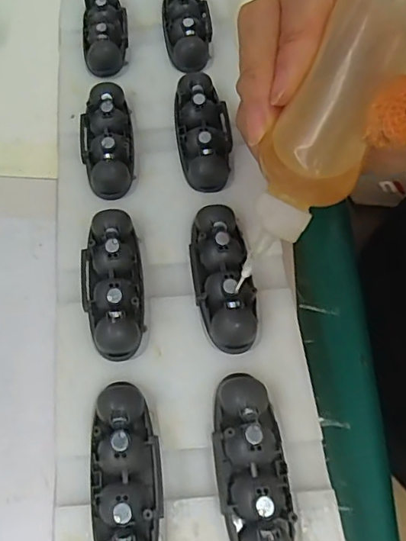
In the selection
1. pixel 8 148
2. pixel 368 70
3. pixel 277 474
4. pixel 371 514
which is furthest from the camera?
pixel 8 148

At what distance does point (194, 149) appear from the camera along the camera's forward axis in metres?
0.238

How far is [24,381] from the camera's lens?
222 mm

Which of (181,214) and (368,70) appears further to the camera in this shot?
(181,214)

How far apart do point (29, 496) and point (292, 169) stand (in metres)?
0.161

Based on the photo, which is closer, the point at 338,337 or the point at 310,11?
the point at 310,11

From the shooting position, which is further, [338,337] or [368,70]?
[338,337]

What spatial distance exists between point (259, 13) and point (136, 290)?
11.7 cm

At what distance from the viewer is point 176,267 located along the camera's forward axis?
230 millimetres

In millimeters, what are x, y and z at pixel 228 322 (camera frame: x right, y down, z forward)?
(9, 19, 207)

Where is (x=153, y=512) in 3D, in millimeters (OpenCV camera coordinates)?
(-18, 81, 188)

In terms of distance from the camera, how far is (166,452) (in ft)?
0.664

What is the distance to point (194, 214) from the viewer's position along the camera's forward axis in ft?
0.777

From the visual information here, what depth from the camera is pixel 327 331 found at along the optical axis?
245 millimetres

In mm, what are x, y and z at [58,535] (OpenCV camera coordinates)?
(-51, 91, 188)

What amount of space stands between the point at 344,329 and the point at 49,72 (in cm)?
21.0

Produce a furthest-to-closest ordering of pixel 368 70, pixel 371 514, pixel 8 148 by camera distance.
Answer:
pixel 8 148
pixel 371 514
pixel 368 70

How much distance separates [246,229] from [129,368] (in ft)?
0.265

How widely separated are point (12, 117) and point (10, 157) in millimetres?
28

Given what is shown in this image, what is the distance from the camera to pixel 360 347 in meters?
0.246

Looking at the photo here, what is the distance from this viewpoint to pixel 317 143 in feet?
0.557

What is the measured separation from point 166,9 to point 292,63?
0.437 feet

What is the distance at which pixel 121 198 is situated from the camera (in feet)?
0.771
